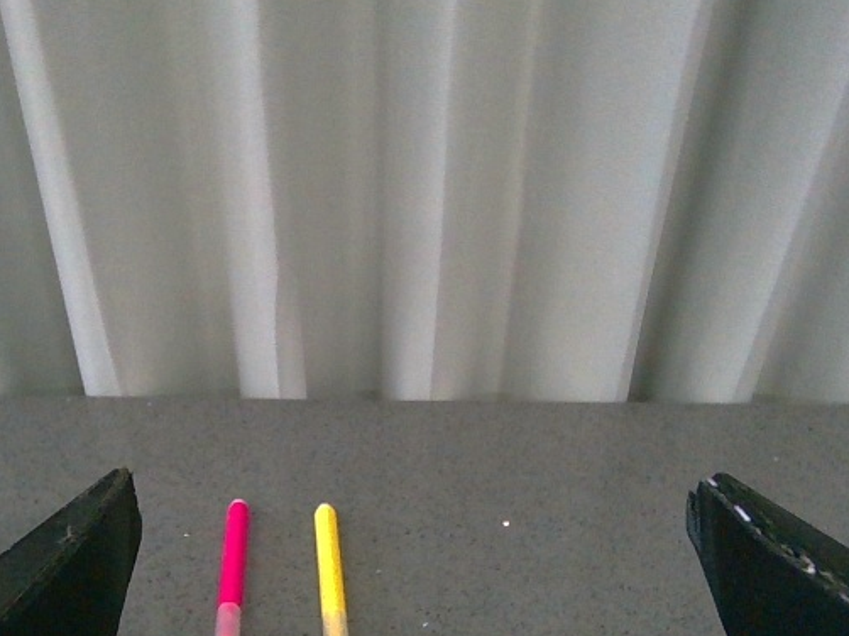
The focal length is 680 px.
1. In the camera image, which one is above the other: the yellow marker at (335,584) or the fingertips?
The fingertips appear above the yellow marker at (335,584) in the camera image.
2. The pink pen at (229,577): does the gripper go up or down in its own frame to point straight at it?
Move down.
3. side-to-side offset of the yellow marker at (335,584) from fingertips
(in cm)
Estimate: 1.7 centimetres to the left.
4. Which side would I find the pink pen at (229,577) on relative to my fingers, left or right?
That's left.
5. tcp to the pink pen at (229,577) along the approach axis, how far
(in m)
Roughly 0.234 metres.
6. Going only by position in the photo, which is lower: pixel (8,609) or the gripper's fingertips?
Pixel (8,609) is lower in the photo.
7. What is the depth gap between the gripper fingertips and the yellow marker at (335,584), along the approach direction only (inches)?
8.9 inches.
